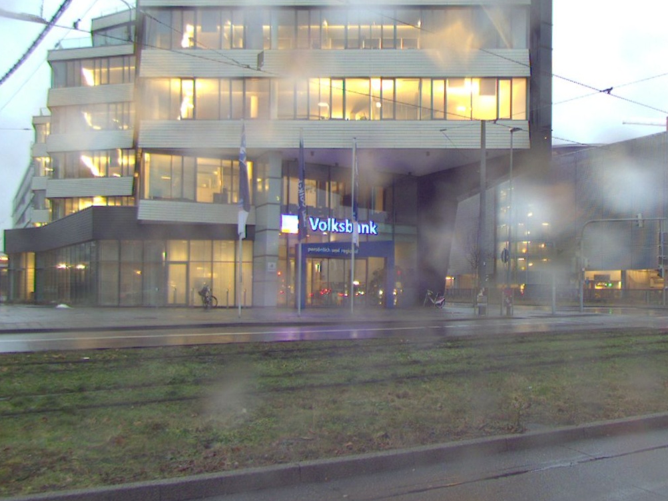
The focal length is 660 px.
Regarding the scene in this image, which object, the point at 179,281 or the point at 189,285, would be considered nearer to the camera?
the point at 189,285

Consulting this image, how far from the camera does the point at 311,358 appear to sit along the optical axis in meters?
11.5

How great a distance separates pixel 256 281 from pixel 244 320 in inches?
638

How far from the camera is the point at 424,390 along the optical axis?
7.99 meters

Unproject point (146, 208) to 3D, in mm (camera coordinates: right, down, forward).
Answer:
(-10024, -2117, 36176)

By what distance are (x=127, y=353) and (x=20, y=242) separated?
46378mm

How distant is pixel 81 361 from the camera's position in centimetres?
1111

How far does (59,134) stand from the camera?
185 ft

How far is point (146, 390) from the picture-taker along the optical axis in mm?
8245

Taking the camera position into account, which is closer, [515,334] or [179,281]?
[515,334]

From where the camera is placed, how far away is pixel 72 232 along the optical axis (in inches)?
1673

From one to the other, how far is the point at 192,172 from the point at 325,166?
838 centimetres

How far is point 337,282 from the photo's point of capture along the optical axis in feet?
148

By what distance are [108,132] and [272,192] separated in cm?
2479

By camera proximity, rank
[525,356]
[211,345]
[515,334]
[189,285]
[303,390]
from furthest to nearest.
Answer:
[189,285] → [515,334] → [211,345] → [525,356] → [303,390]

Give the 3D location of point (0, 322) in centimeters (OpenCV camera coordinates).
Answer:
(-890, 186, 1823)

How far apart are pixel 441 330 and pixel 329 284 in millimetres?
26979

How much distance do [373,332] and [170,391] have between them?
9.87 meters

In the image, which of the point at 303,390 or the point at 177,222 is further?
the point at 177,222

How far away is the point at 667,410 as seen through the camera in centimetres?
740

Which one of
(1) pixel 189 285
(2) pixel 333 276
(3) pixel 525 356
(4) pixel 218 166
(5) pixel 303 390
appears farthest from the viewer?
(2) pixel 333 276

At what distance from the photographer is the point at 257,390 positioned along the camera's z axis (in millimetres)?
8167

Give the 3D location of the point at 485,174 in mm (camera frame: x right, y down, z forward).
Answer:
(7204, -3435, 30878)
